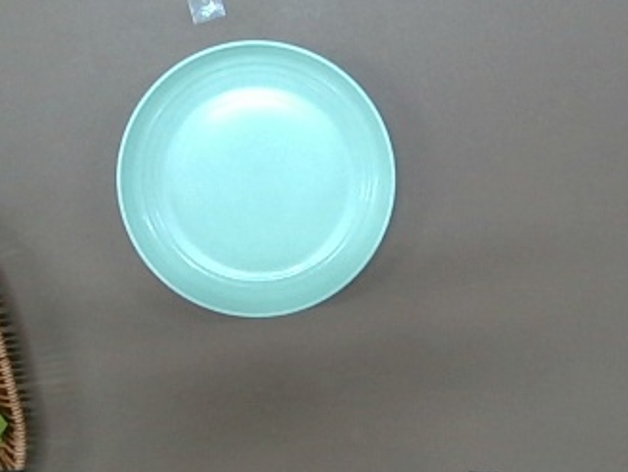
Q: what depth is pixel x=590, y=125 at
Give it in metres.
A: 0.551
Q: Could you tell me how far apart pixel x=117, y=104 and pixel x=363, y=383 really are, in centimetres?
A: 28.1
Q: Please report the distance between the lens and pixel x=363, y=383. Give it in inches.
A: 22.6
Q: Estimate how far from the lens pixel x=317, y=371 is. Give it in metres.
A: 0.573
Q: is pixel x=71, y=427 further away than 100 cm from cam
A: no
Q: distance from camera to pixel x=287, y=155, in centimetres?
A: 54.3
